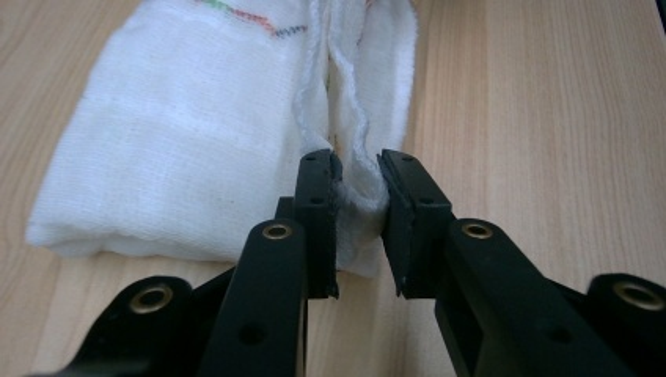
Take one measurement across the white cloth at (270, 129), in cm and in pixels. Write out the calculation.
Physical span ≈ 12.4 cm
Edge pixels: (72, 117), (401, 138)
Span in pixels = √((401 − 72)² + (138 − 117)²) = 330 px
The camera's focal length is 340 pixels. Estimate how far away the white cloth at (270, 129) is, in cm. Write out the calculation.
Distance from the camera = focal length × physical span / span in pixels = 340 × 12.4 / 330 = 12.8 cm
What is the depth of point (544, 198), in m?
0.132
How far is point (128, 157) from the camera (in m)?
0.120
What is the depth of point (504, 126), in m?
0.146
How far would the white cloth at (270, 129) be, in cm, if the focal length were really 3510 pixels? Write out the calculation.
Distance from the camera = focal length × physical span / span in pixels = 3510 × 12.4 / 330 = 131.9 cm
